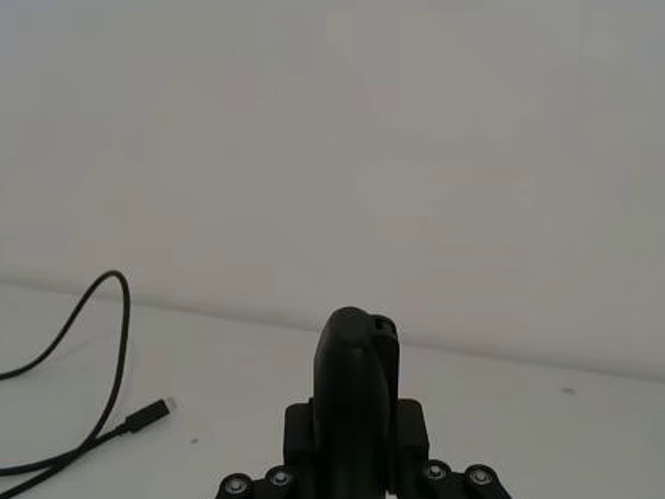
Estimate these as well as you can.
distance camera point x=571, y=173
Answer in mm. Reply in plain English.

496 millimetres or so.

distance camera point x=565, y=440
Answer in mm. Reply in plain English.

425 millimetres or so.

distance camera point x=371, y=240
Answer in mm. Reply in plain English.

551 millimetres or so.

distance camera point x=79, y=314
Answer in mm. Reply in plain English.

552 millimetres or so.

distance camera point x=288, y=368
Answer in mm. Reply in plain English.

494 millimetres or so.

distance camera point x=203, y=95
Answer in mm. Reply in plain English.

530 millimetres or so.

